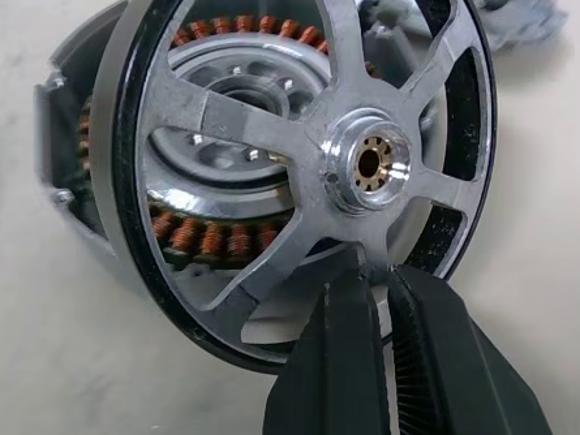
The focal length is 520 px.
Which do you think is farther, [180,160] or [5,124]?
[5,124]

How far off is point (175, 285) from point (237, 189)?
0.092 ft

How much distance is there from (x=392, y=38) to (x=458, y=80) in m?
0.018

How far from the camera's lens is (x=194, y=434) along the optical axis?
110 mm

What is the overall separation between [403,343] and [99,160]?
53mm

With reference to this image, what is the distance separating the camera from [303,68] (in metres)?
0.114

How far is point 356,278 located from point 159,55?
0.046m

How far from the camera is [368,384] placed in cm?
6.2

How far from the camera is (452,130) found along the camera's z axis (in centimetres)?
11.6

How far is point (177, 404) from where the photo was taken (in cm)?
11.4

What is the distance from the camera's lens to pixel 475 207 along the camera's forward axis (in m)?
0.112

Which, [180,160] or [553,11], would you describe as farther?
[553,11]

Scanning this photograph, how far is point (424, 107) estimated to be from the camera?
103mm

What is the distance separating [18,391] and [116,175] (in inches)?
2.76

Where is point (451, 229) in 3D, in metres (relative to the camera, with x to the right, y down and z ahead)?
(0.036, 0.003, 0.113)

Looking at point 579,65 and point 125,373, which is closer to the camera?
point 125,373

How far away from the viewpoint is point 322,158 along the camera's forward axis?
0.091m

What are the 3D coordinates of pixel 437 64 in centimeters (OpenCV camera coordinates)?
(3.0, -3.1, 10.4)

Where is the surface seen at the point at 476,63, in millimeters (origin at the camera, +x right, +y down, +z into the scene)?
(40, -33, 108)

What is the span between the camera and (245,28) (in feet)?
0.397
